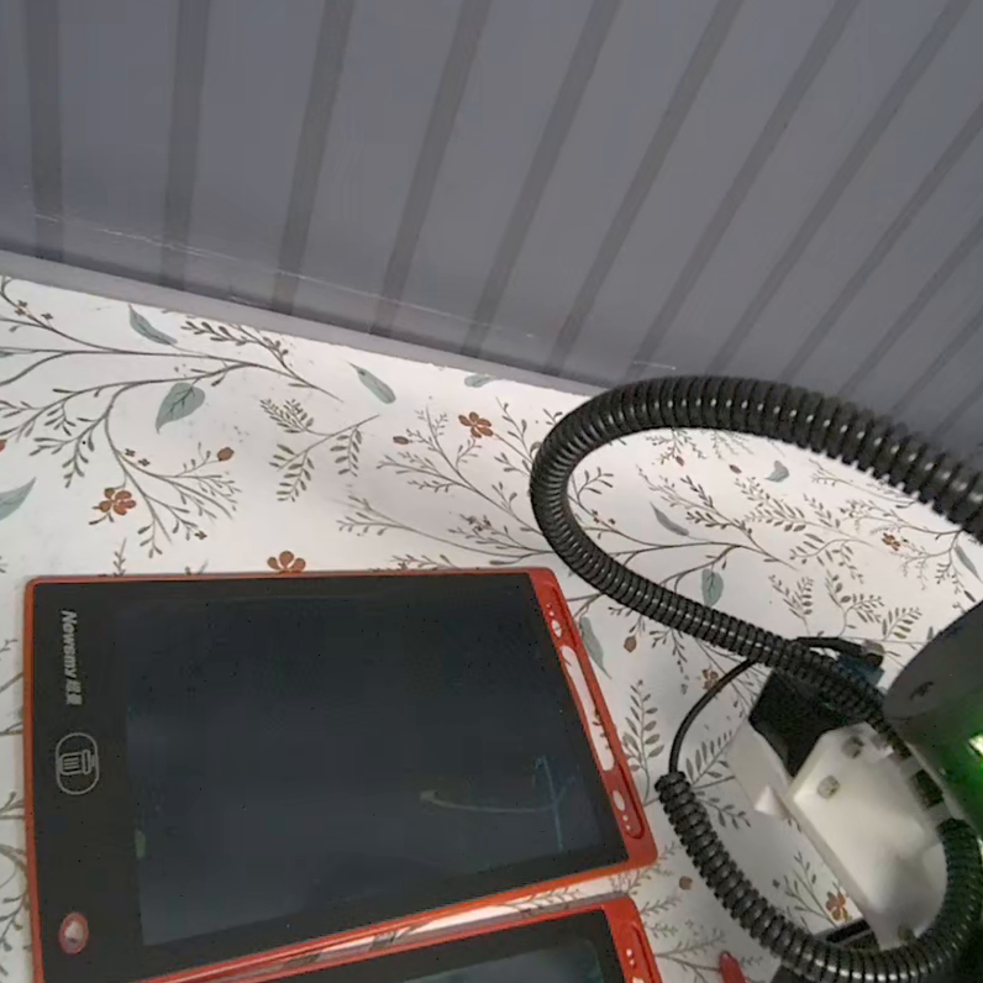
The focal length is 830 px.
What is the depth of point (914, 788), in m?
0.248
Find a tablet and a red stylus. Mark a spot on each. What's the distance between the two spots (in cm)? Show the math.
Tablet: at (327, 758), depth ≈ 31.2 cm
Red stylus: at (730, 970), depth ≈ 33.6 cm
Gap in the image plane ≈ 17.7 cm
Depth gap = 33.6 − 31.2 = 2.4 cm
Distance = √(gap in the image plane² + depth gap²) = √(17.7² + 2.4²) = 17.9 cm
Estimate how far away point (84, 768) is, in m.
0.275
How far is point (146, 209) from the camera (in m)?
0.414
